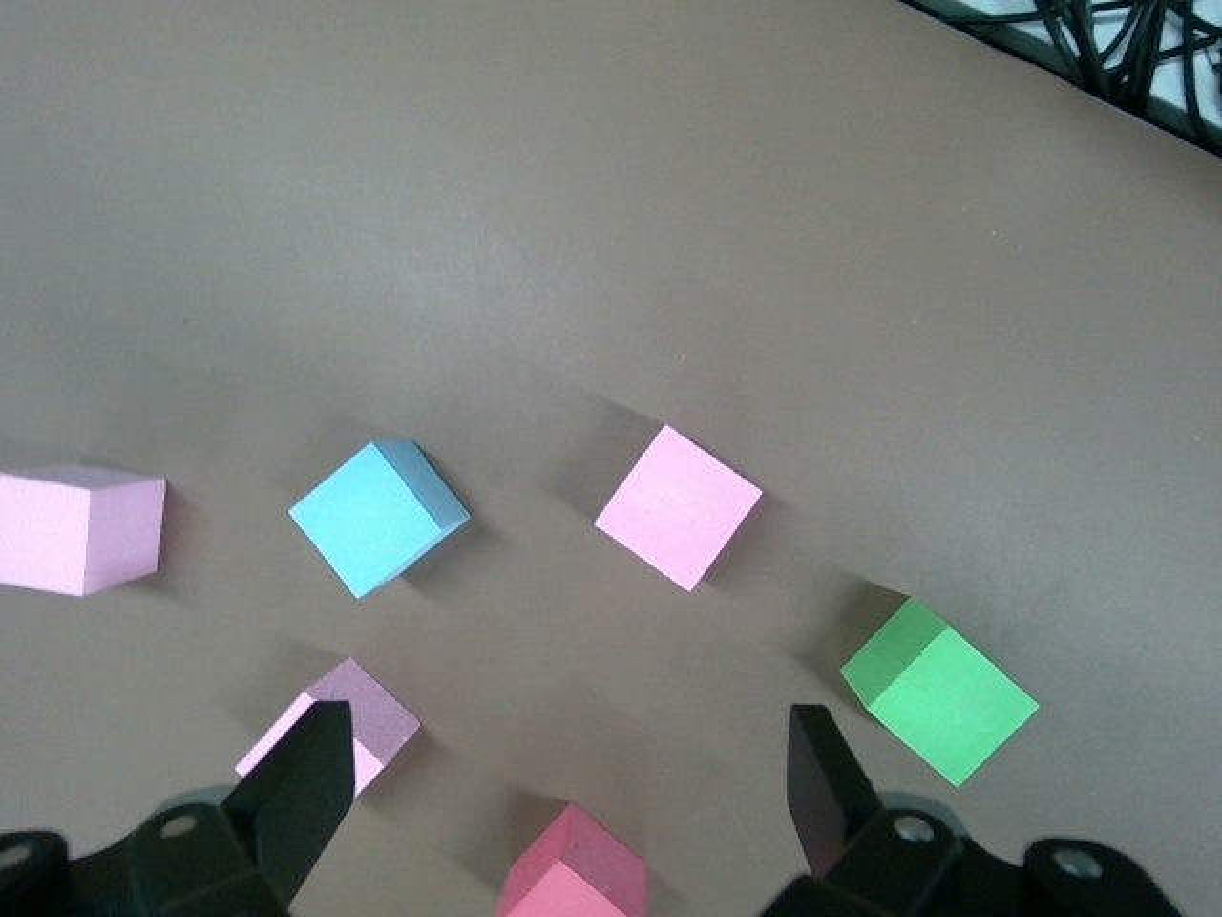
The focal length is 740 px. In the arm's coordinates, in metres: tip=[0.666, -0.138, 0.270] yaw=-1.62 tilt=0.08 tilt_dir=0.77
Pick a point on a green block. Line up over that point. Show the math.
Green block: at (919, 677)
Going straight down, the gripper lands at: (628, 556)
Gap right in the picture ≈ 0.149 m
Gap up in the picture ≈ -0.055 m
Picture right, in the arm's axes = (cos(yaw), sin(yaw)) = (cos(-1.62), sin(-1.62)) = (-0.049, -0.999)
Picture up, in the arm's axes = (-sin(yaw), cos(yaw)) = (0.999, -0.049)
Move = gap right * picture right + gap up * picture up = 0.149 * (-0.049, -0.999) + (-0.055) * (0.999, -0.049) = (-0.062, -0.146) m
Target = tip + move = (0.666, -0.138) + (-0.062, -0.146) = (0.604, -0.284) m
Length of the move = sqrt((-0.062)^2 + (-0.146)^2) = 0.159 m
Lined up already (within 0.02 m)? 0.159 >= 0.02, so no
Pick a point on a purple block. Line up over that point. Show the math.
Purple block: at (79, 524)
Going straight down, the gripper lands at: (628, 556)
Gap right in the picture ≈ -0.294 m
Gap up in the picture ≈ 0.029 m
Picture right, in the arm's axes = (cos(yaw), sin(yaw)) = (cos(-1.62), sin(-1.62)) = (-0.049, -0.999)
Picture up, in the arm's axes = (-sin(yaw), cos(yaw)) = (0.999, -0.049)
Move = gap right * picture right + gap up * picture up = -0.294 * (-0.049, -0.999) + 0.029 * (0.999, -0.049) = (0.043, 0.292) m
Target = tip + move = (0.666, -0.138) + (0.043, 0.292) = (0.709, 0.154) m
Length of the move = sqrt(0.043^2 + 0.292^2) = 0.295 m
Lined up already (within 0.02 m)? 0.295 >= 0.02, so no
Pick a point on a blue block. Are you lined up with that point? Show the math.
Blue block: at (384, 511)
Going straight down, the gripper lands at: (628, 556)
Gap right in the picture ≈ -0.123 m
Gap up in the picture ≈ 0.034 m
Picture right, in the arm's axes = (cos(yaw), sin(yaw)) = (cos(-1.62), sin(-1.62)) = (-0.049, -0.999)
Picture up, in the arm's axes = (-sin(yaw), cos(yaw)) = (0.999, -0.049)
Move = gap right * picture right + gap up * picture up = -0.123 * (-0.049, -0.999) + 0.034 * (0.999, -0.049) = (0.040, 0.121) m
Target = tip + move = (0.666, -0.138) + (0.040, 0.121) = (0.706, -0.017) m
Length of the move = sqrt(0.040^2 + 0.121^2) = 0.127 m
Lined up (within 0.02 m)? 0.127 >= 0.02, so no
